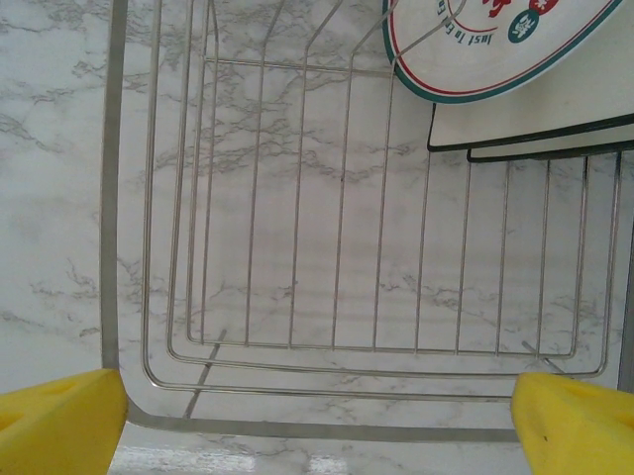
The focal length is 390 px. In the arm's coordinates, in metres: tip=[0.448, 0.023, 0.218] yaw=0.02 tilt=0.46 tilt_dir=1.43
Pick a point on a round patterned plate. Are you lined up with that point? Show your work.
Round patterned plate: at (495, 45)
Where the gripper would land: (298, 295)
Offset right in the picture ≈ 0.107 m
Offset up in the picture ≈ 0.149 m
Picture right, in the arm's axes = (cos(yaw), sin(yaw)) = (cos(0.02), sin(0.02)) = (1.000, 0.020)
Picture up, in the arm's axes = (-sin(yaw), cos(yaw)) = (-0.020, 1.000)
Move = offset right * picture right + offset up * picture up = 0.107 * (1.000, 0.020) + 0.149 * (-0.020, 1.000) = (0.104, 0.151) m
Target = tip + move = (0.448, 0.023) + (0.104, 0.151) = (0.552, 0.174) m
Distance to move = sqrt(0.104^2 + 0.151^2) = 0.183 m
Lined up (within 0.02 m)? 0.183 >= 0.02, so no
